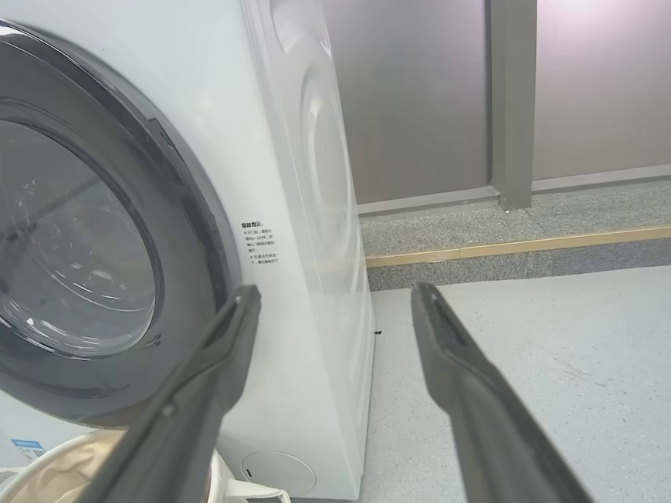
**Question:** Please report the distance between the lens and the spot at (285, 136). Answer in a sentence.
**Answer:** I'd say 37.8 centimetres.

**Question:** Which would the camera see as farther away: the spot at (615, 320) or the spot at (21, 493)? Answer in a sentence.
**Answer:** The spot at (615, 320) is further away.

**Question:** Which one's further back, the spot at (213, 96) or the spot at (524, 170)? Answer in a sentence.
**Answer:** It's the spot at (524, 170).

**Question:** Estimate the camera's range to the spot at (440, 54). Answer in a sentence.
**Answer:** The camera is 114.5 centimetres from the spot at (440, 54).

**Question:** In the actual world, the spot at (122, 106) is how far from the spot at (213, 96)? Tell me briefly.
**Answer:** Straight line: 7.5 centimetres.

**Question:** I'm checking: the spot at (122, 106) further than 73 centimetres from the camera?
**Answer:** No.

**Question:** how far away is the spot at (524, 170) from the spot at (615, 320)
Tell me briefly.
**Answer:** Just about 52.7 centimetres.

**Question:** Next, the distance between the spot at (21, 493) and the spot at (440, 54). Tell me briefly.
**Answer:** Close to 135.2 centimetres.

